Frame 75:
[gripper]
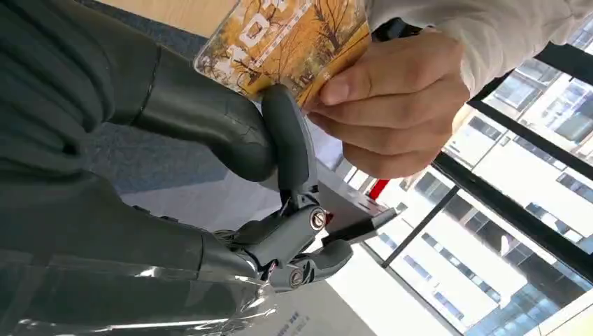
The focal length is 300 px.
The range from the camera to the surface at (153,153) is 5ft.
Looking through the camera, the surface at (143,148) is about 5ft away.
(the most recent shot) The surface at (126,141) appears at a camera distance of 5ft.
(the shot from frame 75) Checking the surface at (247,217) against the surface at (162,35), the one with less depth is the surface at (162,35).
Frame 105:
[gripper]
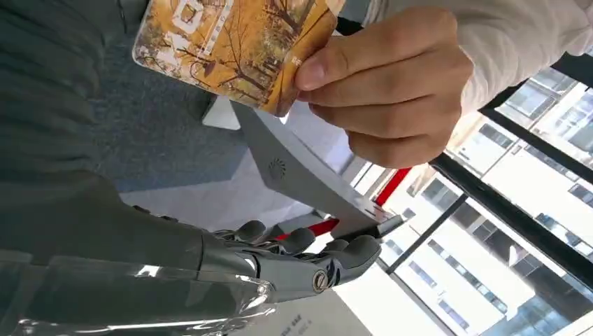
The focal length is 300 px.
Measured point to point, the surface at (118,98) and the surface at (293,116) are 4ft apart.
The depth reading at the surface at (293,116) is 7ft.
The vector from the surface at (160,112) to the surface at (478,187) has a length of 10ft.
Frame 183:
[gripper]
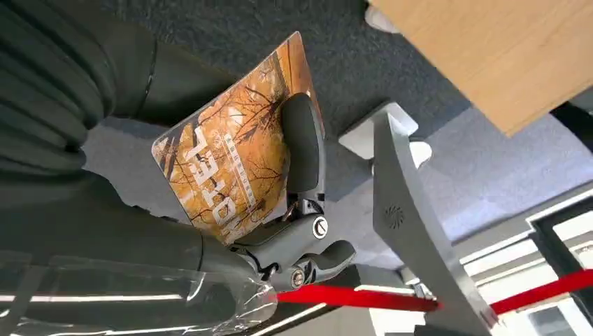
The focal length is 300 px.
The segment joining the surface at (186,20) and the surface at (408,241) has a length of 4ft.
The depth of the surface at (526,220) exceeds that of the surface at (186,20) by 7ft.
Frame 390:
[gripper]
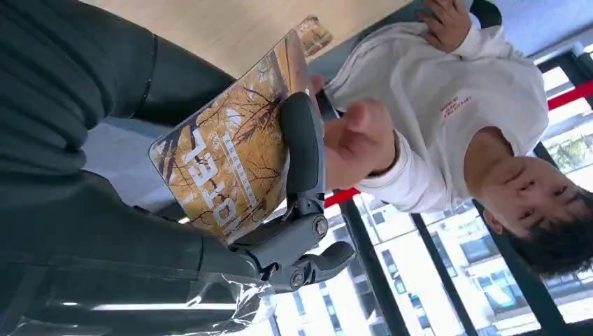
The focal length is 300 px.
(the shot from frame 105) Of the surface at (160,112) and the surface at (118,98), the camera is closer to the surface at (118,98).
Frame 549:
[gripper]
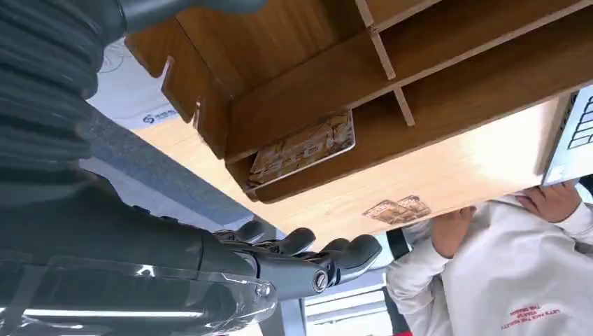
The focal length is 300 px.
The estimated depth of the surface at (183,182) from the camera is 6ft.
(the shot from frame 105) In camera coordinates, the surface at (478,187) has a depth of 10ft.
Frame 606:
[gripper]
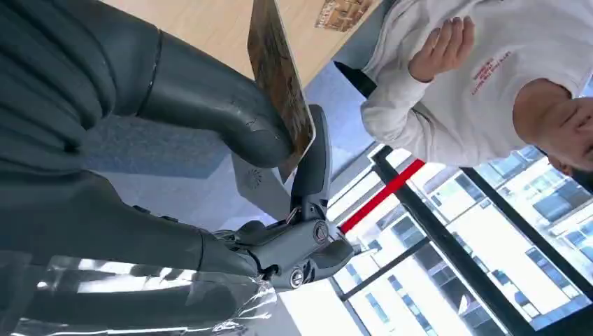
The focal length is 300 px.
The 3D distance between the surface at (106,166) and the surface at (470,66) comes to 6ft.
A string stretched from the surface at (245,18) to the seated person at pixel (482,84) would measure 2ft.
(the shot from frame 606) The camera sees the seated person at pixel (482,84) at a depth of 3ft.
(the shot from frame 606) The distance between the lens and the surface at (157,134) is 5ft.
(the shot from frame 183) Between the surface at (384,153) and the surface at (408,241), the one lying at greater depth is the surface at (384,153).
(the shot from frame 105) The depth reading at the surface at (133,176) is 5ft.
